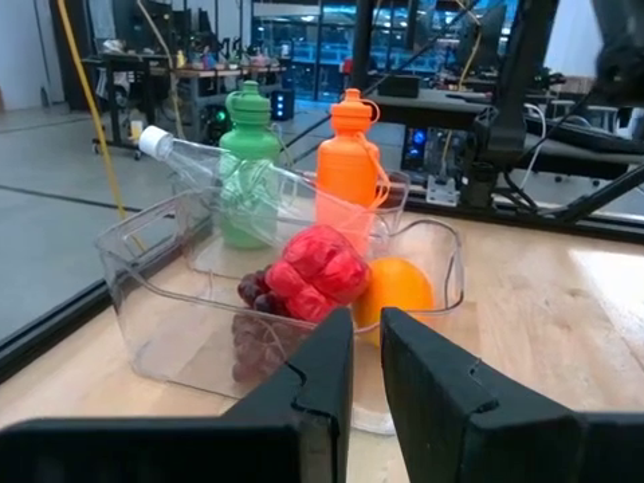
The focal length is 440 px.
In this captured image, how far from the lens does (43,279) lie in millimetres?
2126

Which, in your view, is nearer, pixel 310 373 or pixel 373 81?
pixel 310 373

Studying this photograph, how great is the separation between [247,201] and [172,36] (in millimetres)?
4798

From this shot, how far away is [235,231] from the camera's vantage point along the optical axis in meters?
0.512

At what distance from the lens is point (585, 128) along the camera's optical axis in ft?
3.685

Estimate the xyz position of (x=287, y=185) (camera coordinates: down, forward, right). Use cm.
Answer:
(-6.0, 47.1, -3.7)

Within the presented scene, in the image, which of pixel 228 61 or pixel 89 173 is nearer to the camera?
pixel 89 173

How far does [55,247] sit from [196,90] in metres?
2.784

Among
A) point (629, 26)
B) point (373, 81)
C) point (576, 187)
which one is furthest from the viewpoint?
point (373, 81)

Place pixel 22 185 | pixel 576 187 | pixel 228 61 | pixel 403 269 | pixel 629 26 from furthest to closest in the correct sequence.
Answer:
pixel 228 61 > pixel 22 185 > pixel 576 187 > pixel 629 26 > pixel 403 269

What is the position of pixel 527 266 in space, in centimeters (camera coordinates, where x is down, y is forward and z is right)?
(3.3, 57.9, 27.6)

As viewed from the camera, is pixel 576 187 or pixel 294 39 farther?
pixel 294 39

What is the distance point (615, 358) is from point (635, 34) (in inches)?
12.29

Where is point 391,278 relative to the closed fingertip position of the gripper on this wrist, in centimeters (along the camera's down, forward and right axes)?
(1.1, 25.3, 4.7)

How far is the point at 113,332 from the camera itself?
1.274 ft

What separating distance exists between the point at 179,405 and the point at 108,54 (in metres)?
4.851

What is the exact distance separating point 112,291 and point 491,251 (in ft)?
1.649

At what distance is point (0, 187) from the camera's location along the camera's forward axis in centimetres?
336.5

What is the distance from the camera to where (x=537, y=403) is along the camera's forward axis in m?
0.060

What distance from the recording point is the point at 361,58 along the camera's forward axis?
1.194 meters

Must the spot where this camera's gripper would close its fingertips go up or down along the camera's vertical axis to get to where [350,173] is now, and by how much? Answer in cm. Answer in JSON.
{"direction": "up", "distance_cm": 9.8}

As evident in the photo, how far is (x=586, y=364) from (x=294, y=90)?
5.420 metres

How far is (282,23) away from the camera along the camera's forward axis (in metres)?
5.100

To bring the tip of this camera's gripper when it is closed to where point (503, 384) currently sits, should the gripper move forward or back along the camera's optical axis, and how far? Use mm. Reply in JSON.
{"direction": "back", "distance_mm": 44}

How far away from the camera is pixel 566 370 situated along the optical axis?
37.9 cm

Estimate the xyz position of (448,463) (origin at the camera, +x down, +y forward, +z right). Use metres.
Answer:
(0.033, 0.064, 0.019)

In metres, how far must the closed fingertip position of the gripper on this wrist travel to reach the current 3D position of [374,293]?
0.253
